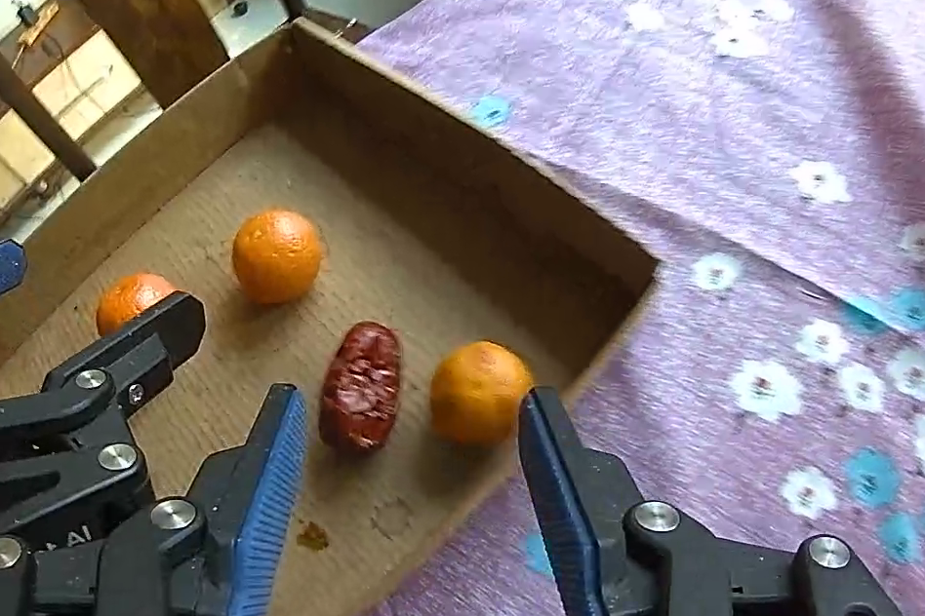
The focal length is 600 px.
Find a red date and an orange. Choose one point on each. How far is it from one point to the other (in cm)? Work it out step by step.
Red date: pixel (360, 392), depth ≈ 18.5 cm
Orange: pixel (479, 383), depth ≈ 17.6 cm
Difference in the image plane ≈ 3.7 cm
Depth difference = 18.5 - 17.6 = 0.9 cm
Straight-line distance = √(difference in the image plane² + depth difference²) = √(3.7² + 0.9²) = 3.8 cm
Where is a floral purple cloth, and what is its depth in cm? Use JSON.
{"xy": [854, 110], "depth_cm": 22.5}
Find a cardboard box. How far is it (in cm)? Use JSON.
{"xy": [453, 243], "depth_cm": 23.3}
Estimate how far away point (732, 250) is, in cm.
20.9
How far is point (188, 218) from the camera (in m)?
0.266
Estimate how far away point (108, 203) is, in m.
0.254
